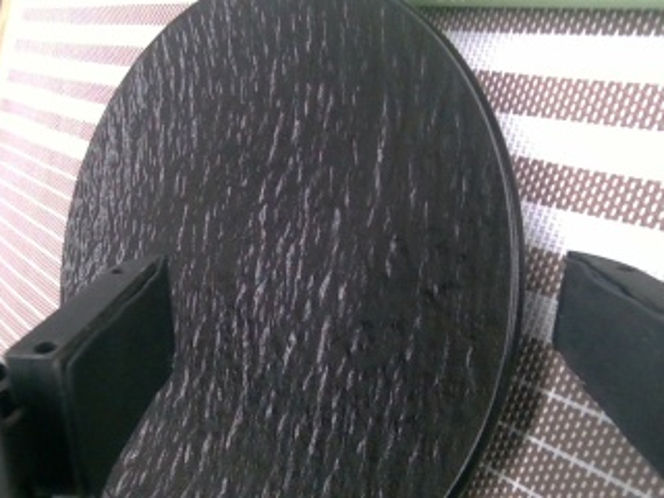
Estimate the depth separation of pixel [301, 223] relative to pixel [405, 235]. (Unit: cm)
Answer:
2.6 centimeters behind.
Quick one: depth of pixel [492, 301]? (Unit: cm)
Answer:
10.5 centimeters from the camera.
Which is closer to the camera if you compare pixel [111, 424] and pixel [619, 40]?
Answer:
It looks like pixel [111, 424] is nearer.
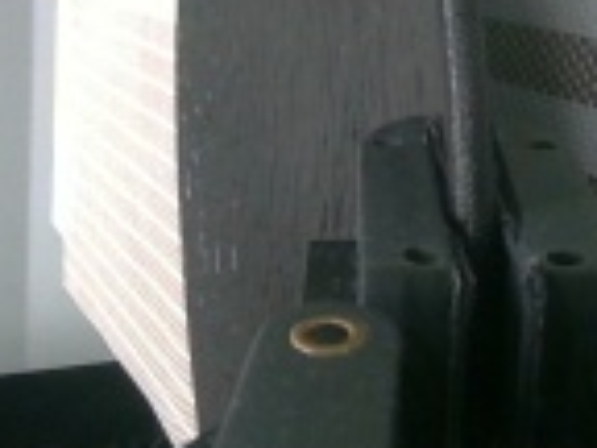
Estimate the depth separation of pixel [31, 329] relative to pixel [594, 14]. (Unit: cm)
Answer:
139.5 centimeters behind.
Quick one: depth of pixel [590, 396]? (Unit: cm)
Answer:
7.6 centimeters from the camera.
Which is closer to the camera if you compare pixel [586, 304] and pixel [35, 22]?
Answer:
It looks like pixel [586, 304] is nearer.
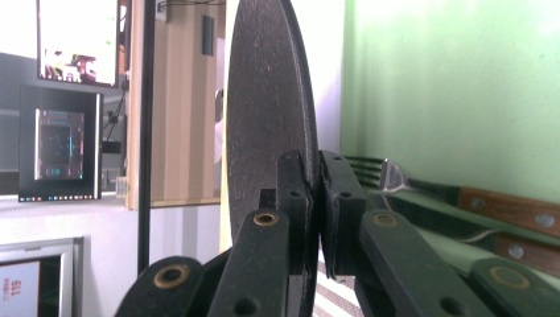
Quick one: depth of pixel [507, 82]? (Unit: cm)
Answer:
15.0 centimeters from the camera.
Which is closer to the camera if you compare pixel [79, 36] and pixel [299, 175]?
Answer:
It looks like pixel [299, 175] is nearer.
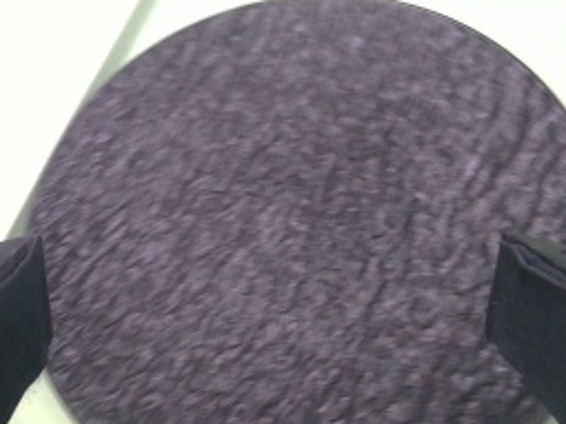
Quick one: depth of pixel [356, 194]? (Unit: cm)
Answer:
19.0 centimeters from the camera.
Which is closer to the camera if you compare pixel [229, 16] and pixel [143, 303]?
Answer:
It looks like pixel [143, 303] is nearer.
